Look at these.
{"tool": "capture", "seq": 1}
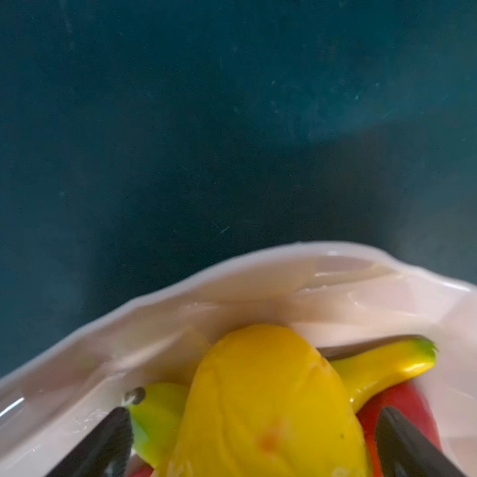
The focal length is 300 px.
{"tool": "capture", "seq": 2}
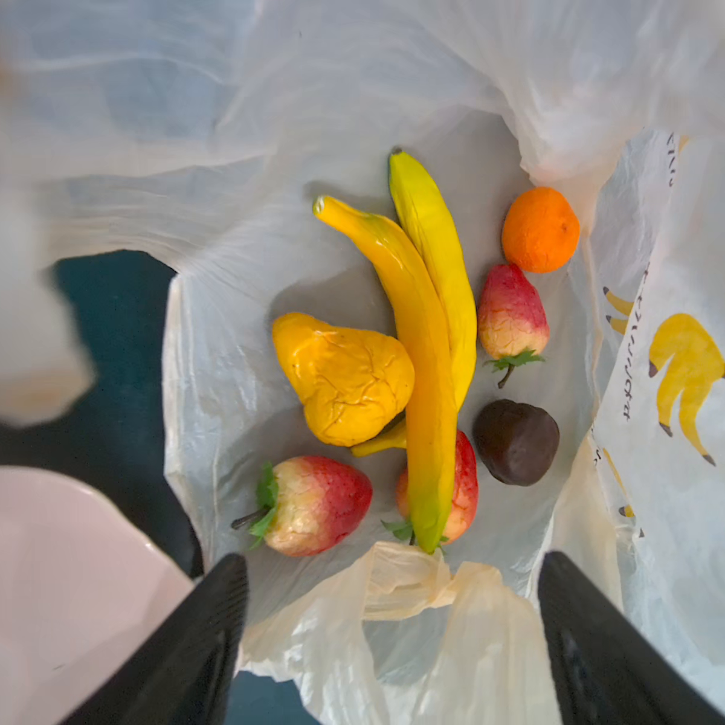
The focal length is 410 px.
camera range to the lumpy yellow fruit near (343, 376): 21.1 centimetres
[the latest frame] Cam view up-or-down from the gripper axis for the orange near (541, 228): up
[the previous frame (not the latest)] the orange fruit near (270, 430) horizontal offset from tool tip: right: 0.5 centimetres
